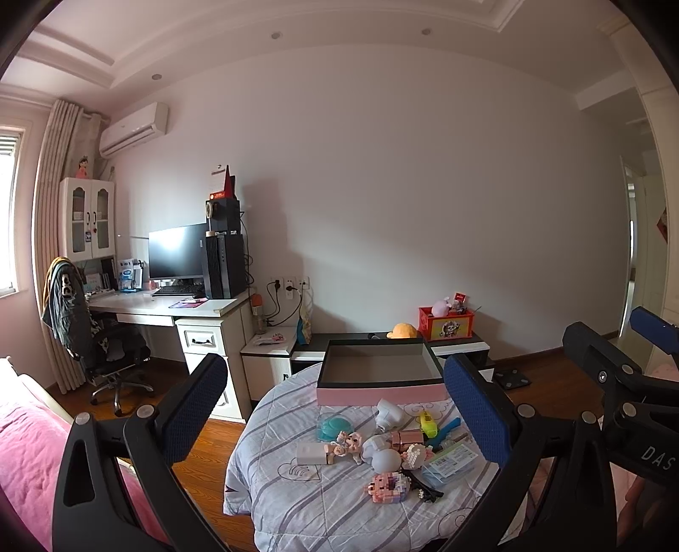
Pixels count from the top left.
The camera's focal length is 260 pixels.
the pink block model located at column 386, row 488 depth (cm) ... 27
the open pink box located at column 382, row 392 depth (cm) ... 50
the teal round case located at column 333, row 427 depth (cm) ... 41
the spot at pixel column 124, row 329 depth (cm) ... 137
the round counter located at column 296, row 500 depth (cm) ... 27
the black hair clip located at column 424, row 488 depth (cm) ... 27
